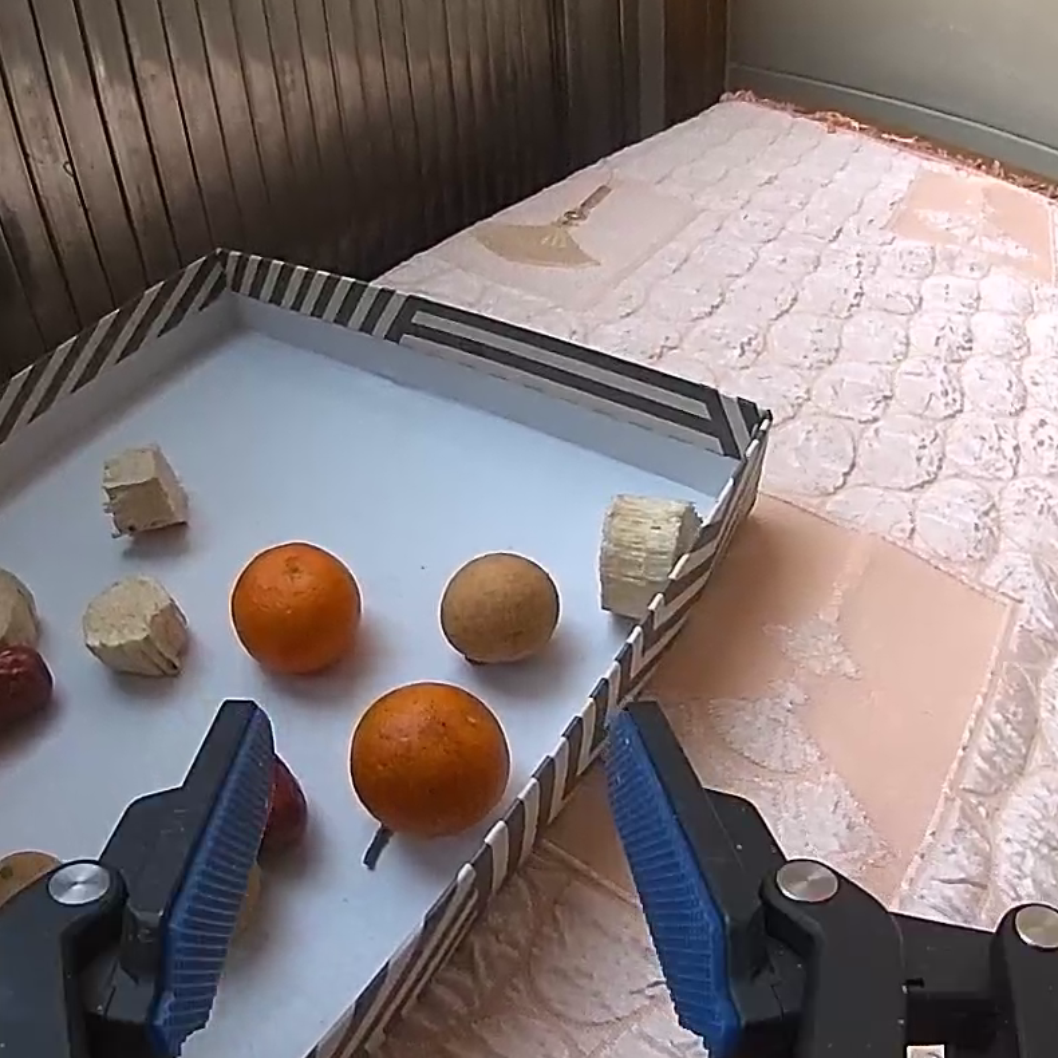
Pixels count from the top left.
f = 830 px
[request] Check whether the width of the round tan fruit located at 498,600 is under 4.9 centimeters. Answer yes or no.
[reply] yes
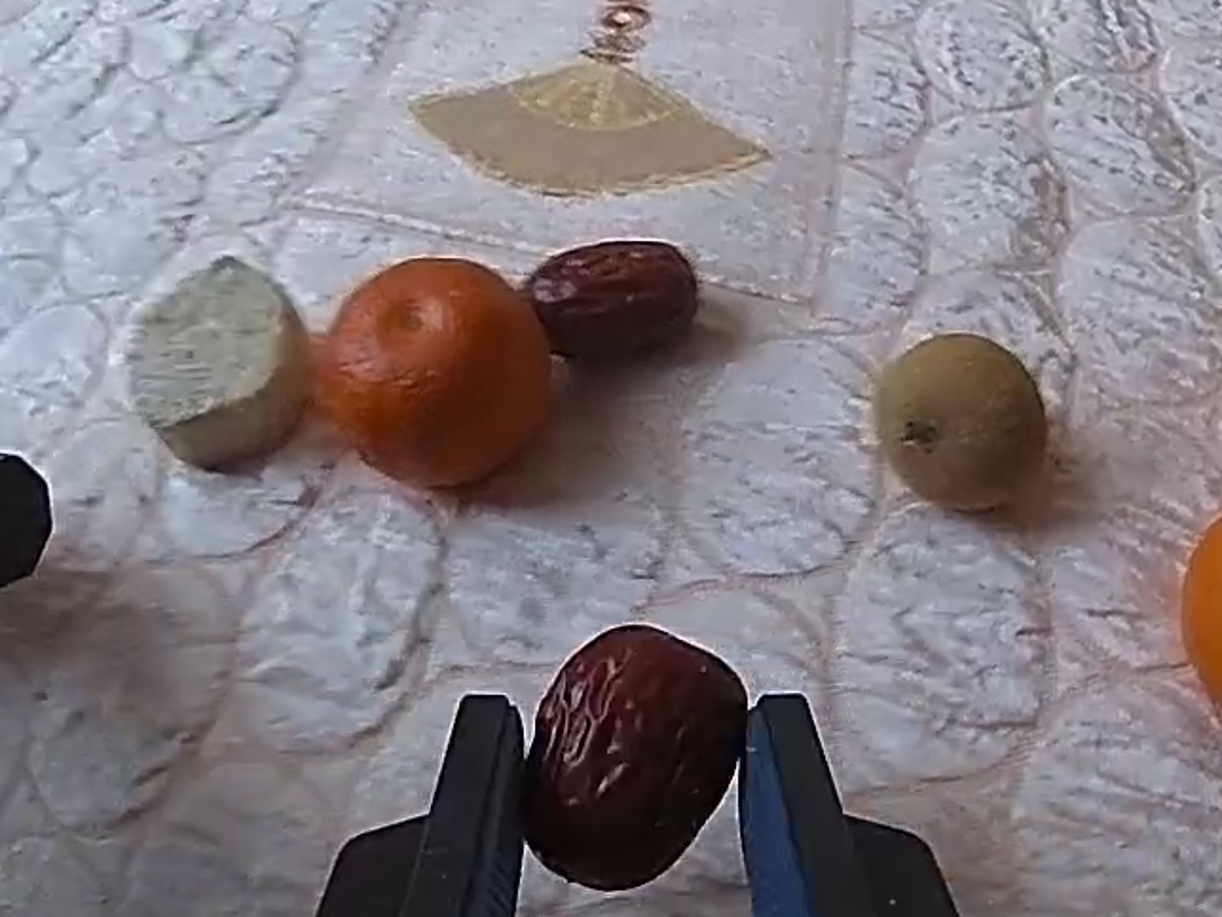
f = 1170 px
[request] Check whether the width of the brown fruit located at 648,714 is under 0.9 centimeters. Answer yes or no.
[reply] no
